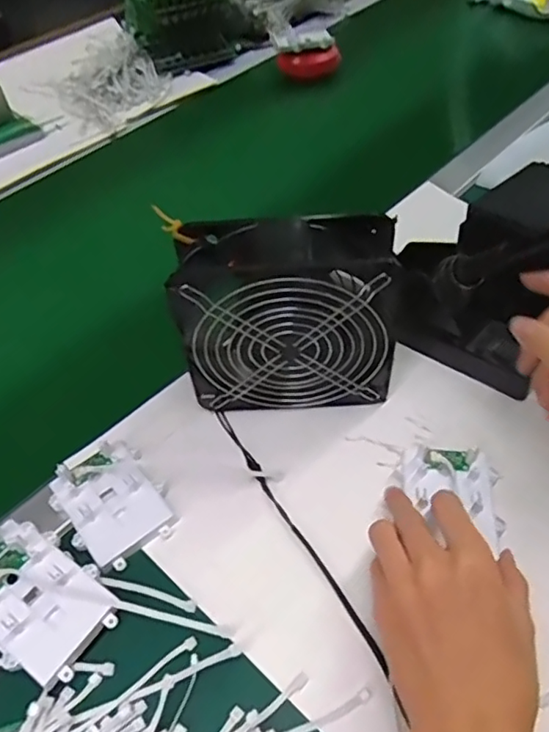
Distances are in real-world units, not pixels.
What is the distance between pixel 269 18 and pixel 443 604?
3.120 feet

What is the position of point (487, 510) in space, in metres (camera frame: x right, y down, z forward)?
(0.142, 0.096, 0.390)

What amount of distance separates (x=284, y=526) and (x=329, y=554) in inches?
1.48

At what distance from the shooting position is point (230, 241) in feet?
1.311

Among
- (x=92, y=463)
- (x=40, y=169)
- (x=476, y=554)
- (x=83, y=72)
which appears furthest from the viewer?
(x=83, y=72)

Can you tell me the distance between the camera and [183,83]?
874 mm

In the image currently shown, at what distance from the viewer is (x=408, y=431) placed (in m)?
0.453

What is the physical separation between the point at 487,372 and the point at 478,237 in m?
0.109

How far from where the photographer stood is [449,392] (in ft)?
1.557

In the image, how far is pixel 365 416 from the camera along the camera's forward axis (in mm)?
465

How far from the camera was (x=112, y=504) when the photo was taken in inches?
16.43

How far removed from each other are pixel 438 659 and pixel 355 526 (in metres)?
0.121

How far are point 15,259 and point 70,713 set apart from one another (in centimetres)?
56.6

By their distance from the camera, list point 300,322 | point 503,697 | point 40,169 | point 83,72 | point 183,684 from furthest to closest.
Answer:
point 83,72
point 40,169
point 300,322
point 183,684
point 503,697

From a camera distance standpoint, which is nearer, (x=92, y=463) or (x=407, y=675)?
(x=407, y=675)

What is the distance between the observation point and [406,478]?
1.364 ft

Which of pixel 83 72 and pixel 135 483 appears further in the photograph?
pixel 83 72

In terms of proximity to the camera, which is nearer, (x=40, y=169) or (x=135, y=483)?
(x=135, y=483)

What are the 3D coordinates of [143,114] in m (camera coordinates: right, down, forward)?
(-0.184, -0.354, 0.825)

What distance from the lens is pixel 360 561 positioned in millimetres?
383

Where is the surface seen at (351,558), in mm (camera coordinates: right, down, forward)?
(51, 127, 386)

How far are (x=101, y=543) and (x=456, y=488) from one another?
0.813 ft

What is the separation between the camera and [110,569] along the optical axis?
39.3 cm
